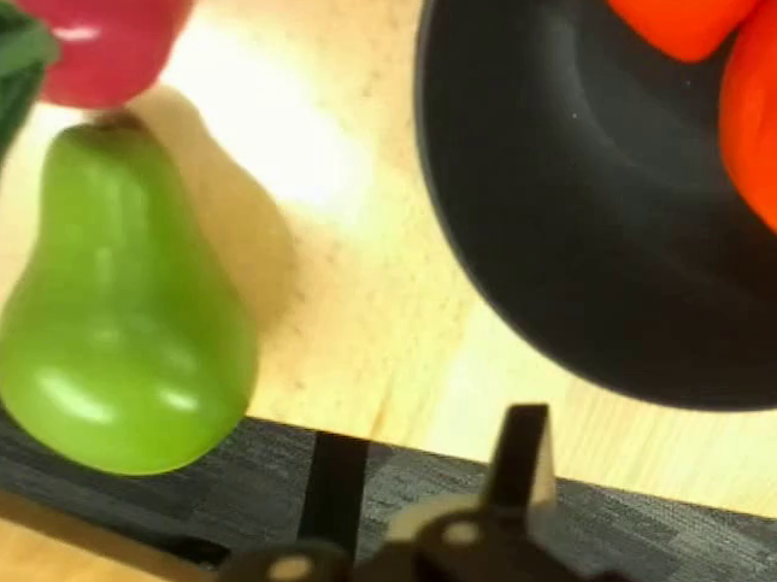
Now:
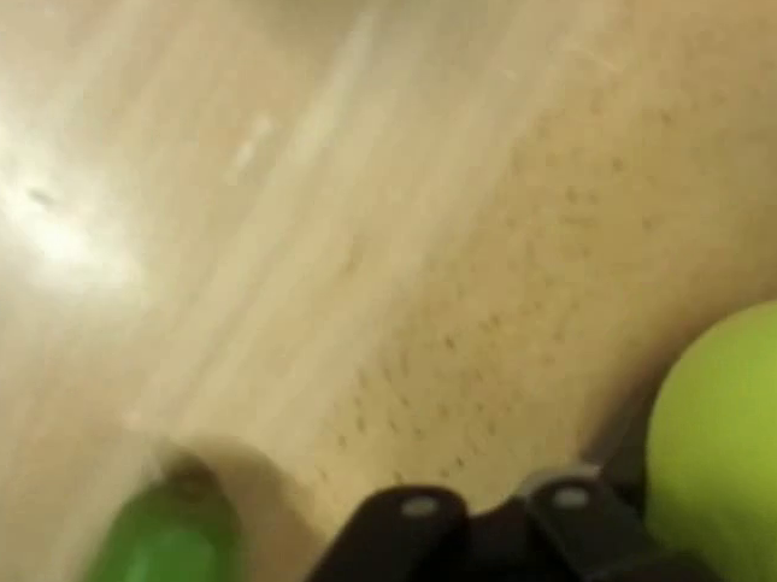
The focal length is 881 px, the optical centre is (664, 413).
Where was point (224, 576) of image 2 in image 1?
[166, 215]
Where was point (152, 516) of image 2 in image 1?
[76, 147]
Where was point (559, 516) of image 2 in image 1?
on the gripper
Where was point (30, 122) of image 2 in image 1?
out of view
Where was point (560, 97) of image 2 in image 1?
out of view
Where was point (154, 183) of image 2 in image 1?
out of view
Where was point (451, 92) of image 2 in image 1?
out of view
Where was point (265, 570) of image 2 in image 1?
[242, 237]
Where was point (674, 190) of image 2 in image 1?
out of view
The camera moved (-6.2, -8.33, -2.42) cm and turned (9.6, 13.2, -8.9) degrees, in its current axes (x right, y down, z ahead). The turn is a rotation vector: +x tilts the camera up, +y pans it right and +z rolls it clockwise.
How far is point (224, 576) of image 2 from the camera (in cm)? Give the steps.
Match in image 1: (166, 215)
Lens distortion: small
Without the rotation = (166, 215) rotated by (-9.6, -13.2, 8.9) degrees = (-90, 244)
Parallax in y = 244 - 576 = -332 px
Pixels from centre = 244 - 413 = -169 px
Depth = (focal length * move down - pixels from centre * move ahead) / parallax = (881 * (-8.33) - (-169) * (-2.42)) / (-332) = (-7338.73 - 408.98) / (-332) = -7747.71 / (-332) = 23.3 cm
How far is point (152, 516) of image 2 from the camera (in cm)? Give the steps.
Match in image 1: (76, 147)
Lens distortion: small
Without the rotation = (76, 147) rotated by (-9.6, -13.2, 8.9) degrees = (-185, 149)
Parallax in y = 149 - 516 = -367 px
Pixels from centre = 149 - 413 = -264 px
Depth = (focal length * move down - pixels from centre * move ahead) / parallax = (881 * (-8.33) - (-264) * (-2.42)) / (-367) = (-7338.73 - 638.88) / (-367) = -7977.61 / (-367) = 21.7 cm
